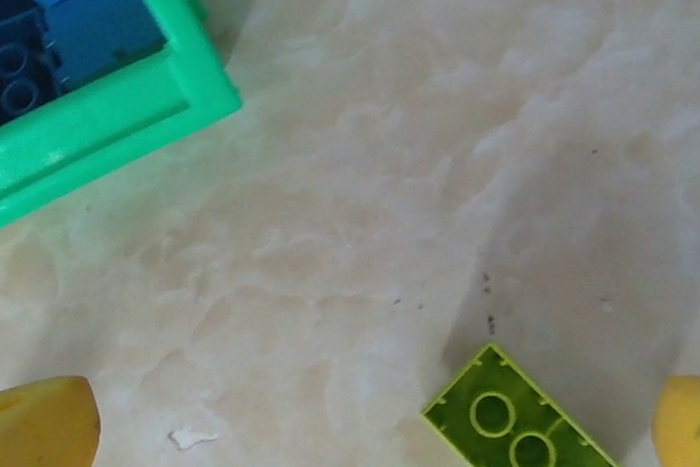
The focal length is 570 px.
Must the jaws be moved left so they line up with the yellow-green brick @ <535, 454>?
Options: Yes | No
No
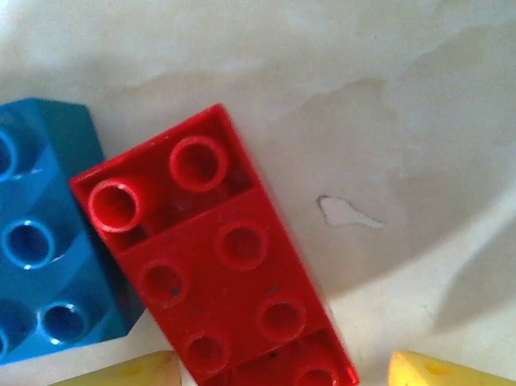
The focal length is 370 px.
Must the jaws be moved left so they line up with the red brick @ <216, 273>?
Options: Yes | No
Yes
